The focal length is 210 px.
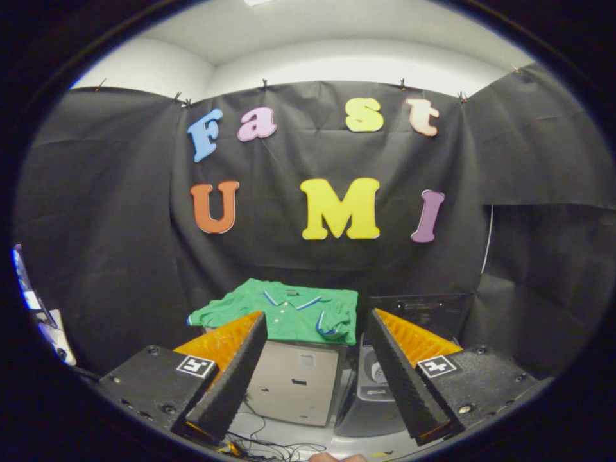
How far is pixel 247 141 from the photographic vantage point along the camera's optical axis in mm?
981

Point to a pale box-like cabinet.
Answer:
(296, 381)

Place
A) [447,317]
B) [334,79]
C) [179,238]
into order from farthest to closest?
1. [179,238]
2. [334,79]
3. [447,317]

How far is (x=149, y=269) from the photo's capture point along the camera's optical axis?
2.818ft

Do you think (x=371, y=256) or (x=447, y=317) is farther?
(x=371, y=256)

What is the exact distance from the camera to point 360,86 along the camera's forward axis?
0.837 metres

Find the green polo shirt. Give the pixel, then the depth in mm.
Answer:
[283,313], 483 mm

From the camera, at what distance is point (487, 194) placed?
0.703 meters

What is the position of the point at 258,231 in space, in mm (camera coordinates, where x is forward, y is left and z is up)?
(1031, 250, -5)

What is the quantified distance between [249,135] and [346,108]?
1.766 ft

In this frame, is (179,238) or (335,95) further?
(179,238)

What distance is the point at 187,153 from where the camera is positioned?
3.424 ft

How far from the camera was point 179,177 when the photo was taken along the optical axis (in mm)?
1036

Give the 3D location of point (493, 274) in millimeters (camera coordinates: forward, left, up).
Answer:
(690, -918, -248)

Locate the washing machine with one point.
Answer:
(376, 384)

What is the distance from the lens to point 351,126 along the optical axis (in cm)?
88.6

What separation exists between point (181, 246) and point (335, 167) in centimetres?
102.7

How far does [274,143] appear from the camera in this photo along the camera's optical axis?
95.6 centimetres

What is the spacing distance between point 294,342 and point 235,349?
0.343 meters

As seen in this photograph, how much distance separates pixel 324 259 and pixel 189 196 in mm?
884
